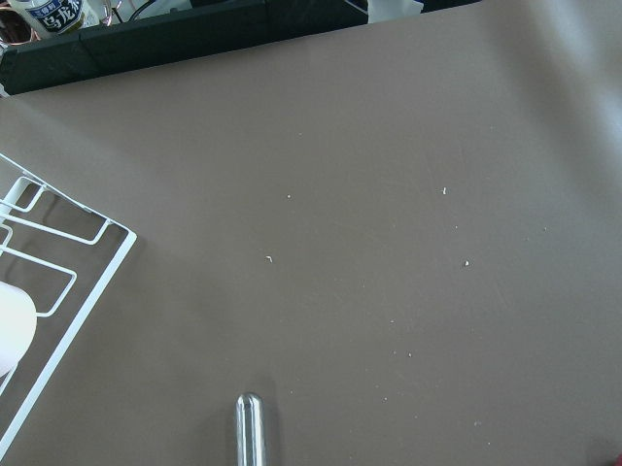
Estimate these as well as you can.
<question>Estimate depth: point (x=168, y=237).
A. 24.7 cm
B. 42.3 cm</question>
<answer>B</answer>
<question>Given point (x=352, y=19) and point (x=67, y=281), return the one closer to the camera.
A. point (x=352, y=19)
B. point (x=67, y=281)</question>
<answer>B</answer>
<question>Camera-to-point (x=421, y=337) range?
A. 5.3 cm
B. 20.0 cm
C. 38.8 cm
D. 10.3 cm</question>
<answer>C</answer>
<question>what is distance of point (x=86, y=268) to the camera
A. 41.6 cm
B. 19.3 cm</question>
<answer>A</answer>
